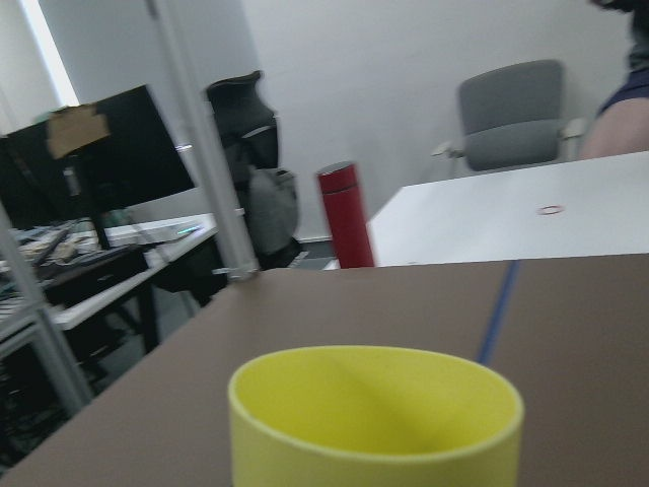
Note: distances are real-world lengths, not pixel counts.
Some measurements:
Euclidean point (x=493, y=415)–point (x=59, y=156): 139.1 cm
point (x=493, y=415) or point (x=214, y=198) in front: Point (x=493, y=415)
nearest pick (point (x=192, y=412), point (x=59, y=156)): Point (x=192, y=412)
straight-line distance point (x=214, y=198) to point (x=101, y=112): 73.1 cm
